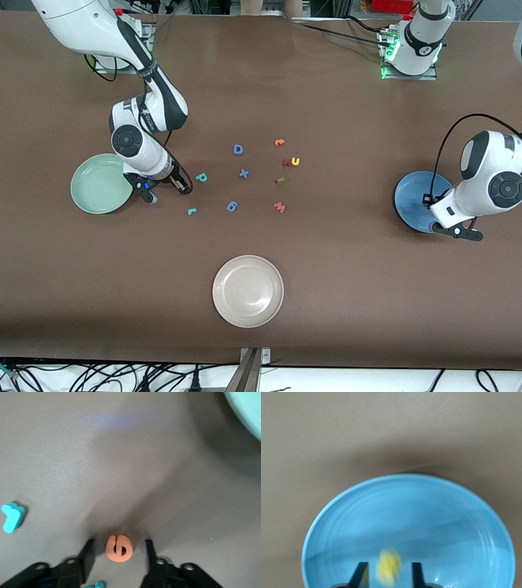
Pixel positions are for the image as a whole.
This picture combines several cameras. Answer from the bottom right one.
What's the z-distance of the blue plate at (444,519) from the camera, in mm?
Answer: 194 mm
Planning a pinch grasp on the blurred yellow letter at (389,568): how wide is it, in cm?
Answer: 2.2 cm
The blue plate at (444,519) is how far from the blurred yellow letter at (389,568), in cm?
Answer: 7.4 cm
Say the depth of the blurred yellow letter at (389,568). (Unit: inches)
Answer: 8.2 in
